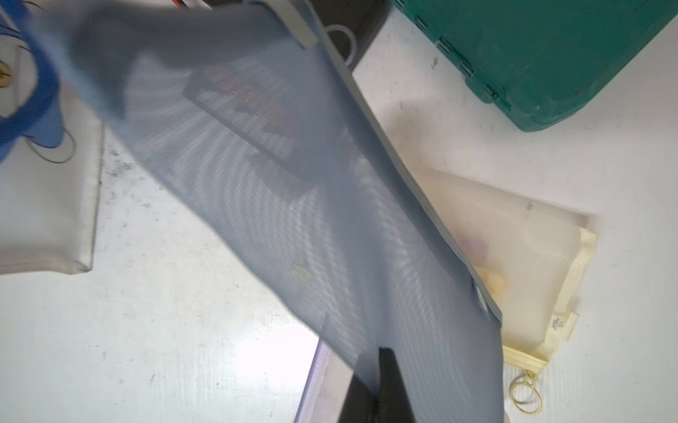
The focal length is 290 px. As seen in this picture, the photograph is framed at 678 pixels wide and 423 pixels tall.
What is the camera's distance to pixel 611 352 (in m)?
0.21

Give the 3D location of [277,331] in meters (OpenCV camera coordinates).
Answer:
(-0.057, 0.107, 0.286)

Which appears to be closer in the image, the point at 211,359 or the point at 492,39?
the point at 492,39

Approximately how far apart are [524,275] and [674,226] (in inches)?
4.72

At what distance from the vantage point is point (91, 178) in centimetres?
33.1

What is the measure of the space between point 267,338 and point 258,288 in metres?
0.05

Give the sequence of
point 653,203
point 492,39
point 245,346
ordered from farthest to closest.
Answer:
1. point 245,346
2. point 653,203
3. point 492,39

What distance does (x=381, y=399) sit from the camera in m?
0.07

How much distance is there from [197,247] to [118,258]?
0.10 meters

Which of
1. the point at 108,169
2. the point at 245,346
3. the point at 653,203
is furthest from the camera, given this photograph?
the point at 108,169

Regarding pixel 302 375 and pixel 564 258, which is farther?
pixel 302 375

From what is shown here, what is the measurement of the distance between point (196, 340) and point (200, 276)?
0.201 feet

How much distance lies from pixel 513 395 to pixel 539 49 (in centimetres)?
25.5

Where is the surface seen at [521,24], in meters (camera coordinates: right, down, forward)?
(0.122, -0.117, 0.177)

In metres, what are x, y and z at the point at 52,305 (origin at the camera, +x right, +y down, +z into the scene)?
(-0.314, 0.097, 0.358)

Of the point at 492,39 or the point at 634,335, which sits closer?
the point at 492,39

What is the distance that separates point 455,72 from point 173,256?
1.043 ft

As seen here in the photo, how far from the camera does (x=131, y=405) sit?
33.2cm

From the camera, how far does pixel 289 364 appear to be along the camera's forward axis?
28.4 centimetres

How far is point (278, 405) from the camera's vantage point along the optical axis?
0.944 feet

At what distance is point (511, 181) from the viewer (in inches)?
8.96

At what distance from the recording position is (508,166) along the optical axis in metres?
0.23

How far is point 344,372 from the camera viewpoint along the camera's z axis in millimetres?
270
